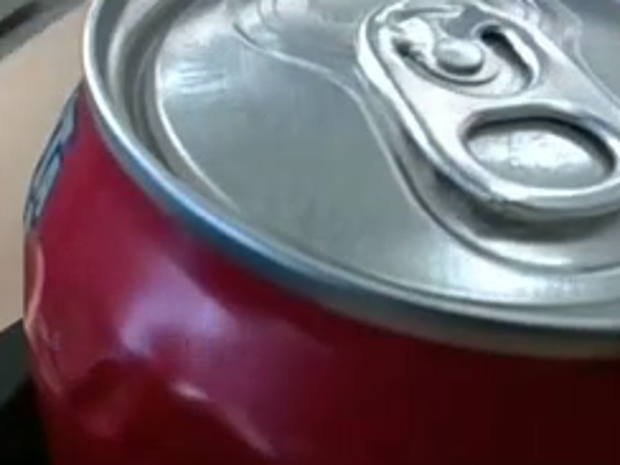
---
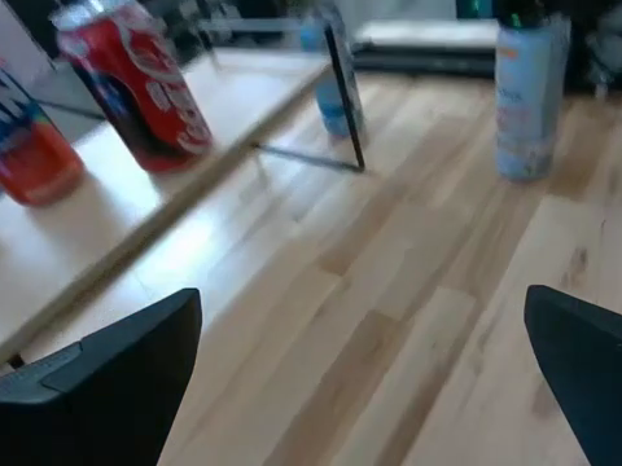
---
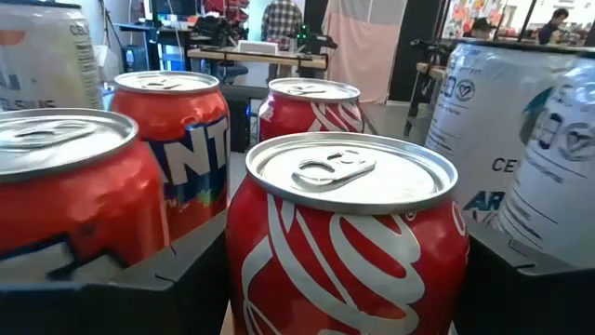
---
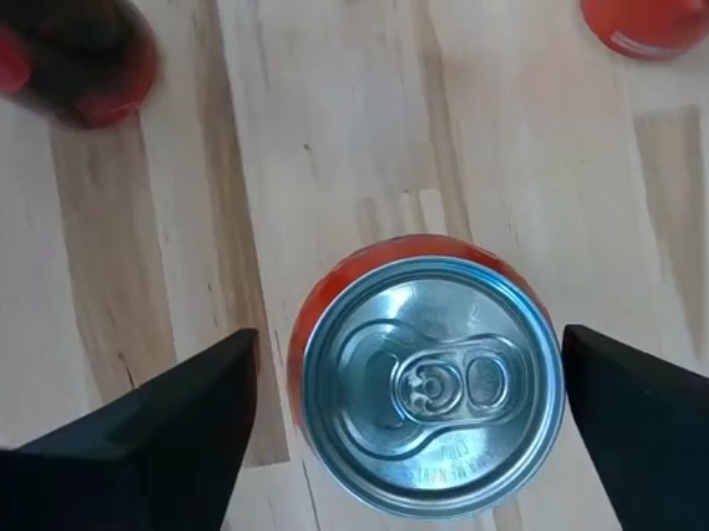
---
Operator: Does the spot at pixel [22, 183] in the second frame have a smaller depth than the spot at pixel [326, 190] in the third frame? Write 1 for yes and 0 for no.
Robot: 0
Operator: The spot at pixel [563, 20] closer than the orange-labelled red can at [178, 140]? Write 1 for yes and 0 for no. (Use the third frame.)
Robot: 0
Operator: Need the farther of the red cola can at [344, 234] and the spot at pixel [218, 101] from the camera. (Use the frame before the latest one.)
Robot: the spot at pixel [218, 101]
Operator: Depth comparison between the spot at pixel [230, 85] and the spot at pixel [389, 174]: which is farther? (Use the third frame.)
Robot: the spot at pixel [230, 85]
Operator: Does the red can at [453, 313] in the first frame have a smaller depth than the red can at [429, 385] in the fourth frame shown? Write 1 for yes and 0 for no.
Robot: 1
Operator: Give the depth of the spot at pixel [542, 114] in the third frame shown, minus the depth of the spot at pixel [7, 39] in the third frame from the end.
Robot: -4137 mm
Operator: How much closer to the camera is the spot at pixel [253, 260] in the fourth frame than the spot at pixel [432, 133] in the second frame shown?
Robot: 317 mm
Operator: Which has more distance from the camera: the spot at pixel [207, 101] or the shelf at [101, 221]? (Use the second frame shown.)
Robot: the spot at pixel [207, 101]
